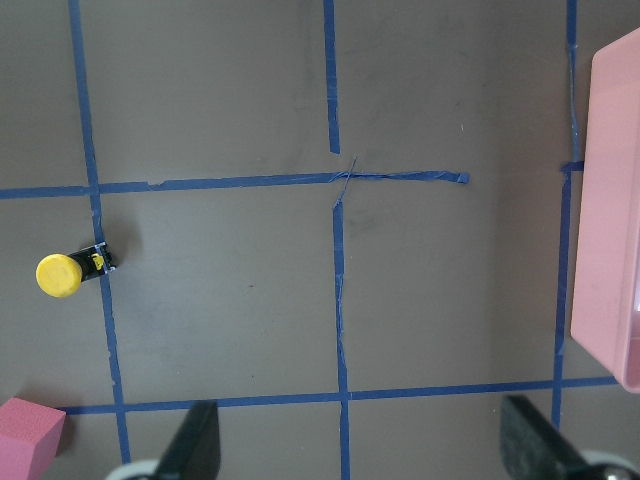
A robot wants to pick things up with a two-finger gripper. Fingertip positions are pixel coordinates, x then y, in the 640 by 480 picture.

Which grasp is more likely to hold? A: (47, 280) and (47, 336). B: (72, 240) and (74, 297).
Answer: B

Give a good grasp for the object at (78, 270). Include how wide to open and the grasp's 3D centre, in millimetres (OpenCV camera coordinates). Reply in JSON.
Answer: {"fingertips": [[59, 240], [87, 298]], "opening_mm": 59, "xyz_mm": [-230, 26, 430]}

